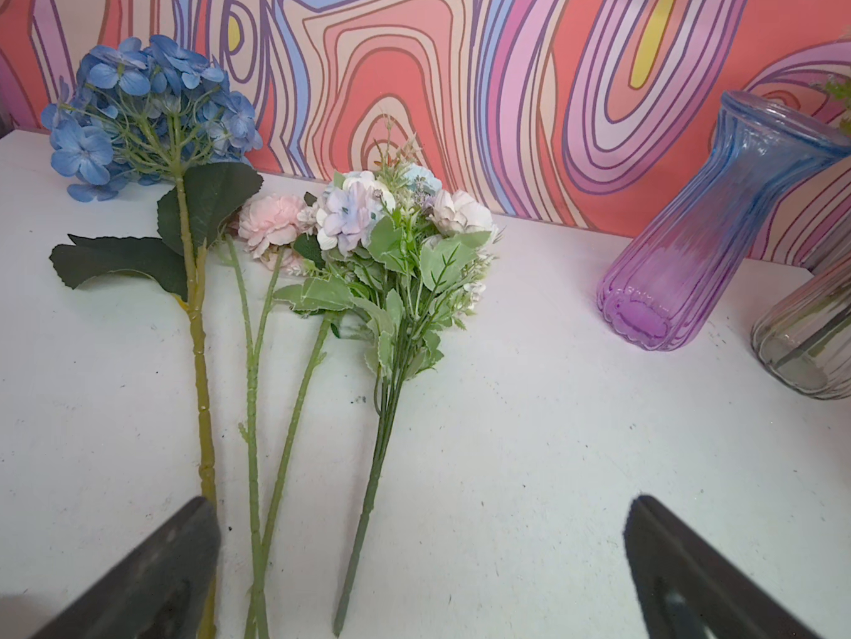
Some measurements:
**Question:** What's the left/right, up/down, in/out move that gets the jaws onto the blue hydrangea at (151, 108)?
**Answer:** left by 24.9 cm / up by 4.8 cm / forward by 36.4 cm

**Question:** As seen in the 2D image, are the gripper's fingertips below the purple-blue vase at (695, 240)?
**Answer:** yes

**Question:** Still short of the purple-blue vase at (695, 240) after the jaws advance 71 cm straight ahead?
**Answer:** no

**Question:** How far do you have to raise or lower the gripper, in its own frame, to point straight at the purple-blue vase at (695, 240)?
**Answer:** down by 5.3 cm

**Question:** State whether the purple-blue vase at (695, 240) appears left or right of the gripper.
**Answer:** right

